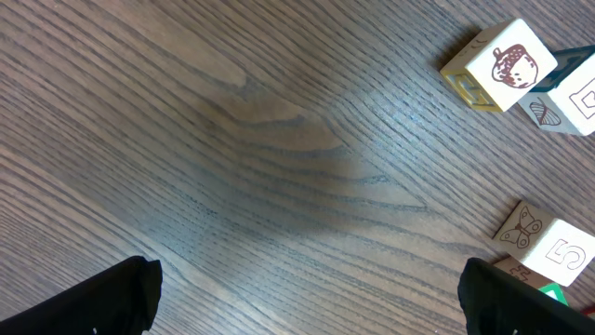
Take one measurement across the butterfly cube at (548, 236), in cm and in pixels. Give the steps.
Real size ~ 3.0 cm
Opposite edges: (532, 269), (558, 218)
Size in the image = sqrt((558 - 532)**2 + (269 - 218)**2) = 57 px
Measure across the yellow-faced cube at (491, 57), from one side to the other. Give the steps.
Real size ~ 3.8 cm
Opposite edges: (474, 38), (523, 94)
Size in the image = sqrt((523 - 474)**2 + (94 - 38)**2) = 74 px
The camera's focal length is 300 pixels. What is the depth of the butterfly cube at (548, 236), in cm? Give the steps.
Distance from the camera = focal length * real size / size in the image = 300 * 3.0 / 57 = 15.8 cm
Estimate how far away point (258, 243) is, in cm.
19.5
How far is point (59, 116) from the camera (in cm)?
17.9
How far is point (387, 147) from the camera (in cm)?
17.9
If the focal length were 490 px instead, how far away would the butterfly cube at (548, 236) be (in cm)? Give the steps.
Distance from the camera = focal length * real size / size in the image = 490 * 3.0 / 57 = 25.8 cm
